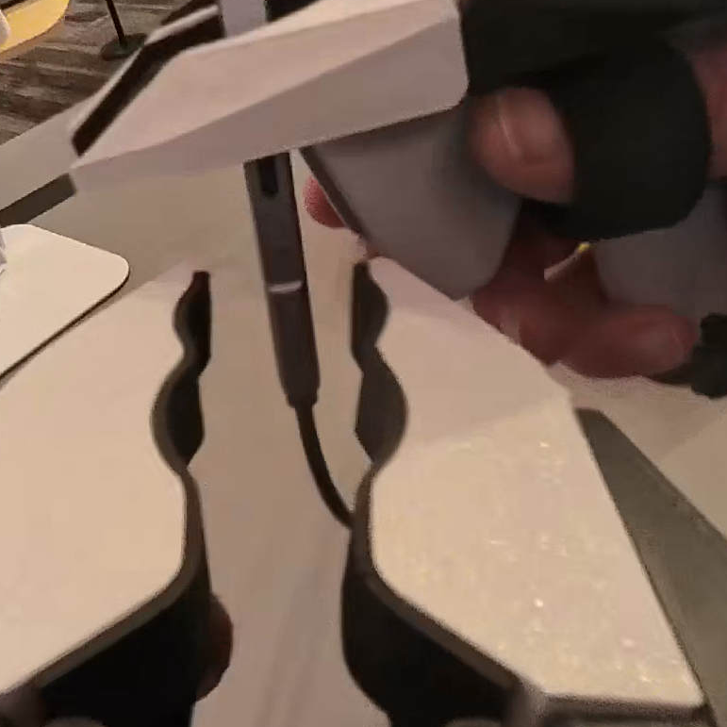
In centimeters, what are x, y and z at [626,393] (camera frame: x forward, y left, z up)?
(35.5, -11.3, -1.1)

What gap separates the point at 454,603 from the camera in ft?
0.236

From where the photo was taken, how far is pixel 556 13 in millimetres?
107

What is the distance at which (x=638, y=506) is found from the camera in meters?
0.084

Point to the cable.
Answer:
[319,458]

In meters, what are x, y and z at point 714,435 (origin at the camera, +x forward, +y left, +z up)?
(0.331, -0.139, -0.027)

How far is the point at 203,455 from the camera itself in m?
0.359

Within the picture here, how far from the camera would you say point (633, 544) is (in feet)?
0.261

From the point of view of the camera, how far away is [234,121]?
112 mm

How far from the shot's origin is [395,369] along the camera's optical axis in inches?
3.94

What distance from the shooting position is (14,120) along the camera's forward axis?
2.800 meters
